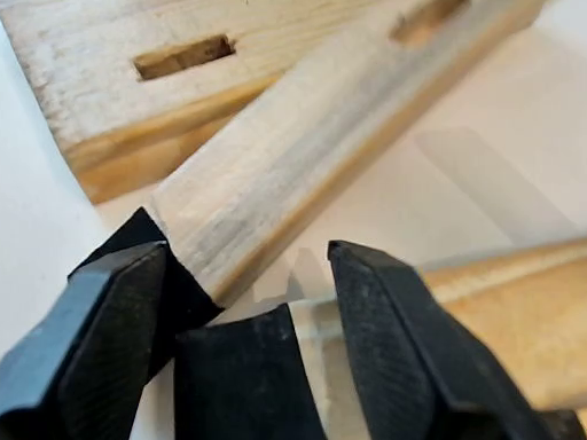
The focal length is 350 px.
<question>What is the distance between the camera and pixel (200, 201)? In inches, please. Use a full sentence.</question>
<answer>Pixel (200, 201) is at a depth of 3.9 inches.</answer>
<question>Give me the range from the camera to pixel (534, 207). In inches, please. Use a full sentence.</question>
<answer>In camera coordinates, pixel (534, 207) has a depth of 5.6 inches.</answer>
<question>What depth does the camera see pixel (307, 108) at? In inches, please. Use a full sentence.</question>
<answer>The estimated depth of pixel (307, 108) from the camera is 4.4 inches.</answer>
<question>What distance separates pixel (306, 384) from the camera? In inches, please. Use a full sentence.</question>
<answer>Pixel (306, 384) is at a depth of 3.5 inches.</answer>
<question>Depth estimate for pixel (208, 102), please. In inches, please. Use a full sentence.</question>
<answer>The estimated depth of pixel (208, 102) from the camera is 4.5 inches.</answer>
